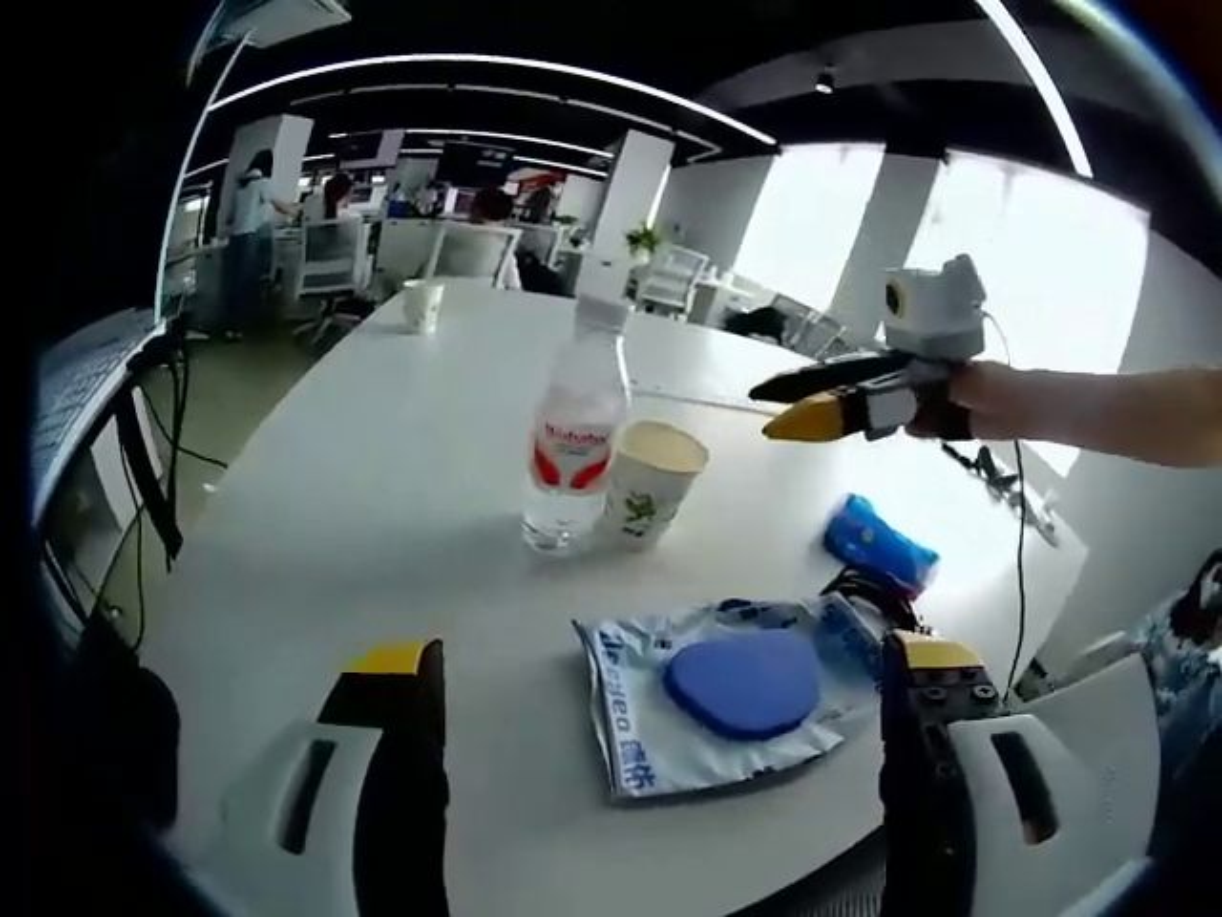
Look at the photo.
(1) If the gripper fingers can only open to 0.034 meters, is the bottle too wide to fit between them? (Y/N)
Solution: Y.
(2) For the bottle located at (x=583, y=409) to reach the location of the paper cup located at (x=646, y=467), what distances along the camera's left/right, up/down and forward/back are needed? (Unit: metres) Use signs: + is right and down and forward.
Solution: (0.034, 0.031, 0.046)
